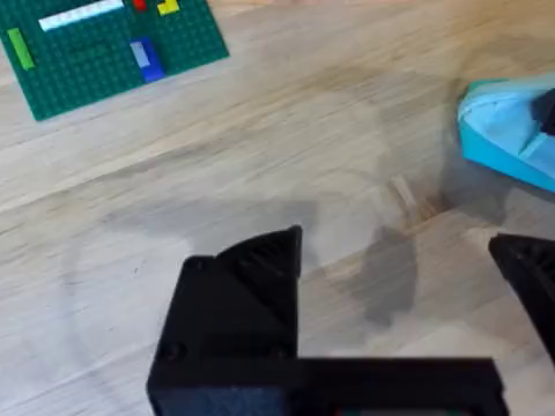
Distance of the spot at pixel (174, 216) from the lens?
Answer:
34.3 cm
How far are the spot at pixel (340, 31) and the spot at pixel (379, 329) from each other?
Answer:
26.4 cm
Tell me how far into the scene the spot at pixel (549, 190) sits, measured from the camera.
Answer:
36.6 cm
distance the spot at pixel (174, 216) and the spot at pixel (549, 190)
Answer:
32.9 cm
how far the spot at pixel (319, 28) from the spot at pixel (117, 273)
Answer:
26.9 cm
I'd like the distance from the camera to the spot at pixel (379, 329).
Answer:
35.1 cm
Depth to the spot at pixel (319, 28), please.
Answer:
37.5 cm
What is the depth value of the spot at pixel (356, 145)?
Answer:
36.7 cm
